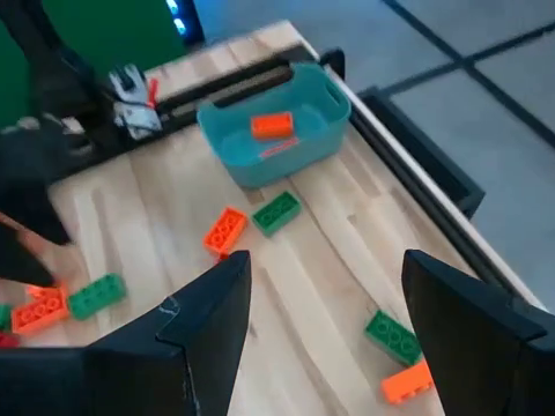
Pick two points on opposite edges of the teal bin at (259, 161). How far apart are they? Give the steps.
Physical size ≈ 21.7 cm
Edge pixels: (216, 152), (344, 95)
Apparent size = √((344 - 216)² + (152 - 95)²) = 140 px
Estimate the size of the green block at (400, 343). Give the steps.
Physical size ≈ 6.3 cm
Edge pixels: (370, 321), (418, 356)
Apparent size = √((418 - 370)² + (356 - 321)²) = 59 px
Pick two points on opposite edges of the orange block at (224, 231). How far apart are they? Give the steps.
Physical size ≈ 6.6 cm
Edge pixels: (212, 251), (239, 210)
Apparent size = √((239 - 212)² + (251 - 210)²) = 49 px
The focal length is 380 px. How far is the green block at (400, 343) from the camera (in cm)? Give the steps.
Depth = focal length · physical size / apparent size = 380 · 6.3 / 59 = 40.6 cm
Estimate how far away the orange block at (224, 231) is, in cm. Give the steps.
Depth = focal length · physical size / apparent size = 380 · 6.6 / 49 = 51.2 cm
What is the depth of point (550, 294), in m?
1.265
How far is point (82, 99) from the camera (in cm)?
51.8
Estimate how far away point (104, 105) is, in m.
0.560
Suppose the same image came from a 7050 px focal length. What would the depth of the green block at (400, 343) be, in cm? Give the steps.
Depth = focal length · physical size / apparent size = 7050 · 6.3 / 59 = 752.8 cm
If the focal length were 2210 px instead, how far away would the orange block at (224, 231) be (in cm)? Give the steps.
Depth = focal length · physical size / apparent size = 2210 · 6.6 / 49 = 297.7 cm
